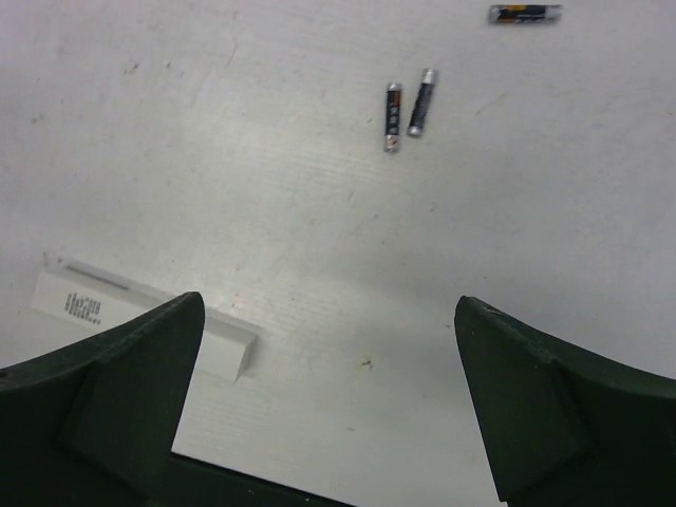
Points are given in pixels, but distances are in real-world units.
> The spot at 324,274 is how far from the spot at 121,386?
19.8 cm.
> The spot at 202,377 is how far from the spot at 432,374?
16.4 cm.
> The spot at 495,110 is how far from the spot at 451,335?
15.1 cm.
> camera to the spot at 36,99 longer than camera to the spot at 121,386? (yes/no)
Yes.
